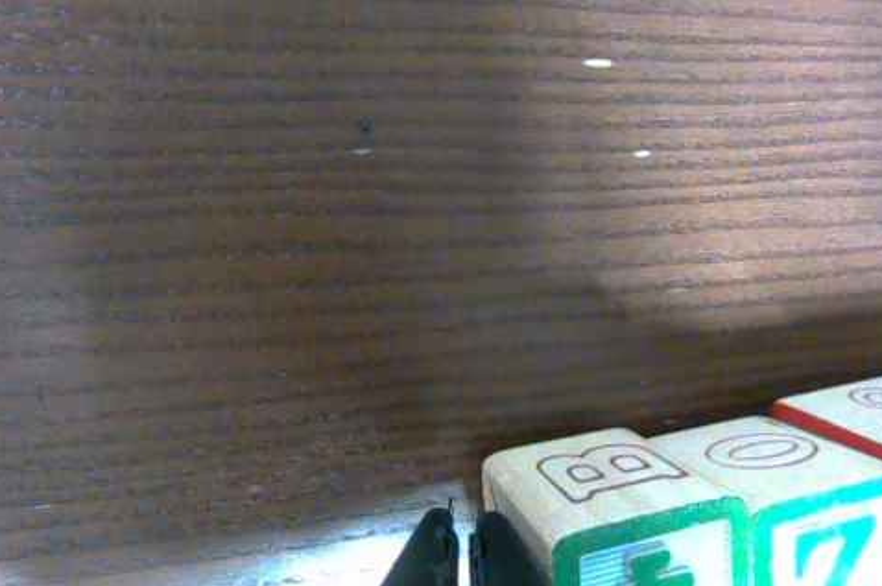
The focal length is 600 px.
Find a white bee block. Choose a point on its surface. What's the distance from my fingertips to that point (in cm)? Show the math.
Where the fingertips would meet: at (460, 543), depth ≈ 9.5 cm
White bee block: at (630, 526), depth ≈ 7.8 cm
Ahead = object depth - fingertip depth = 7.8 - 9.5 = -1.7 cm
Right of the fingertips ≈ 2.2 cm
Down from the fingertips ≈ -0.8 cm
Total distance = √(ahead² + right² + down²) = √((-1.7)² + 2.2² + (-0.8)²) = 2.9 cm
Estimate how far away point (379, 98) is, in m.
0.096
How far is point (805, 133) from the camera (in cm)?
11.8
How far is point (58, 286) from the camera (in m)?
0.088
